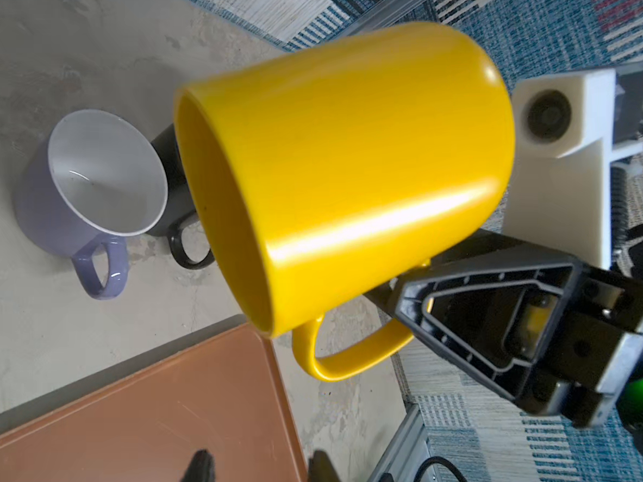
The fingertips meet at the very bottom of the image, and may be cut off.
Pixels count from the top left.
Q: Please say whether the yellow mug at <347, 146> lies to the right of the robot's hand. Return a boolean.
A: True
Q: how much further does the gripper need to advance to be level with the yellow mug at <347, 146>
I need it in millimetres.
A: 38 mm
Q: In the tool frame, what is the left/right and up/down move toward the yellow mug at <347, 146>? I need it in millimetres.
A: 21 mm to the right; 70 mm up
